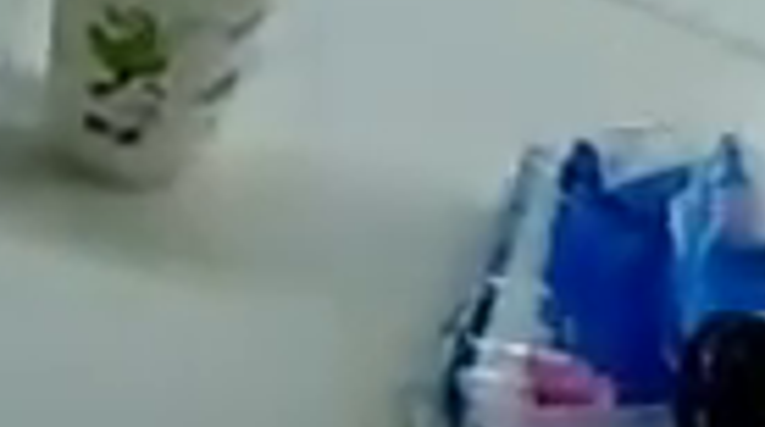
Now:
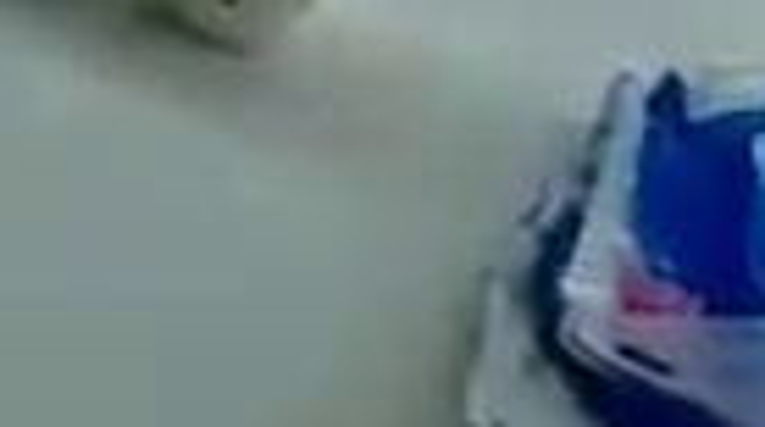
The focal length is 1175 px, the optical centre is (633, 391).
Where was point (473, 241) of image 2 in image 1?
[395, 351]
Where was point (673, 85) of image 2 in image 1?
[585, 155]
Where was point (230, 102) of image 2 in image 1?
[140, 242]
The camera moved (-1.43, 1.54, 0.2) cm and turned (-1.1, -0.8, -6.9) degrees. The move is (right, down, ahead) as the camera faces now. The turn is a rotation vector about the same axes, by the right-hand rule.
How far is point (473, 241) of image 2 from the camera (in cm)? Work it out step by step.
Same point in image 1: (395, 351)
Lens distortion: small
With the camera's turn undone = (395, 351) rotated by (1.1, 0.8, 6.9) degrees = (420, 301)
Parallax in y = 301 - 241 = 60 px
Pixels from centre = 301 - 391 = -90 px
Depth = (focal length · move down - pixels from centre · move ahead) / parallax = (1175 · 1.54 - (-90) · 0.2) / 60 = (1809.5 - (-18)) / 60 = 1827.5 / 60 = 30.5 cm
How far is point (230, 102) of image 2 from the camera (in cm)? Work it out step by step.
Same point in image 1: (140, 242)
Lens distortion: too large to triangulate
Depth by eye ≈ 27.8 cm
